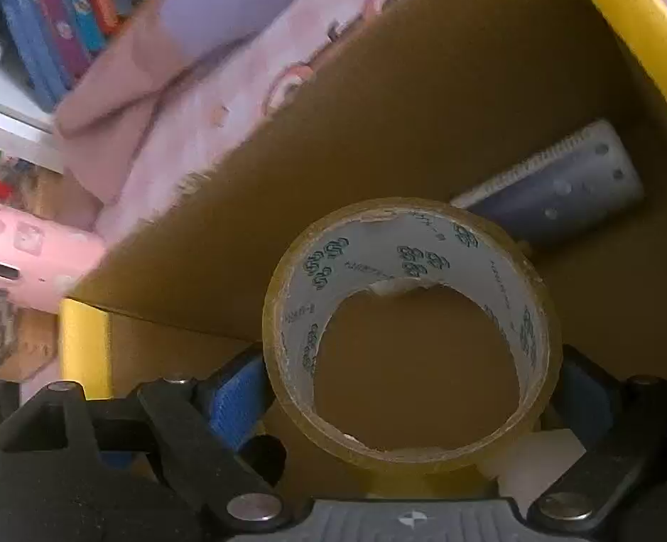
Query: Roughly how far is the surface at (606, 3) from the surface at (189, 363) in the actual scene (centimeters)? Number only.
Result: 23.5
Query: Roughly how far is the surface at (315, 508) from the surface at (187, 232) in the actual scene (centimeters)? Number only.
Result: 14.7
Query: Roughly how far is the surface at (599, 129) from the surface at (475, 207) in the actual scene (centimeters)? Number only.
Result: 5.4
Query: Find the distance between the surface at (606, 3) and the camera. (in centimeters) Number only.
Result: 9.7
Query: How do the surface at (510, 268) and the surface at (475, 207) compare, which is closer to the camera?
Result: surface at (510, 268)
